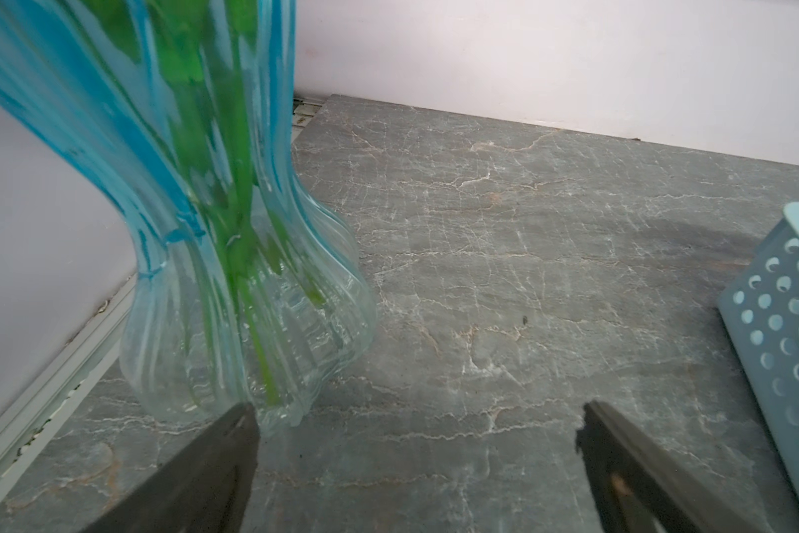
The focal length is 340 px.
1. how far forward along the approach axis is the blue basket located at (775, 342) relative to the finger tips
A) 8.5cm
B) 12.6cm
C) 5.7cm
A
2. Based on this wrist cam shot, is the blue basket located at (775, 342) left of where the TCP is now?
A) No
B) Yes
A
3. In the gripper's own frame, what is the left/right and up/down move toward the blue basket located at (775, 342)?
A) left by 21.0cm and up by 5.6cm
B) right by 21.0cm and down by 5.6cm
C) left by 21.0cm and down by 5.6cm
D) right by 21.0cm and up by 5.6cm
B
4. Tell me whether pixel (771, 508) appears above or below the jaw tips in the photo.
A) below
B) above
A
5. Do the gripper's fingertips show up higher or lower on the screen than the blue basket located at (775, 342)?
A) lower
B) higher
A
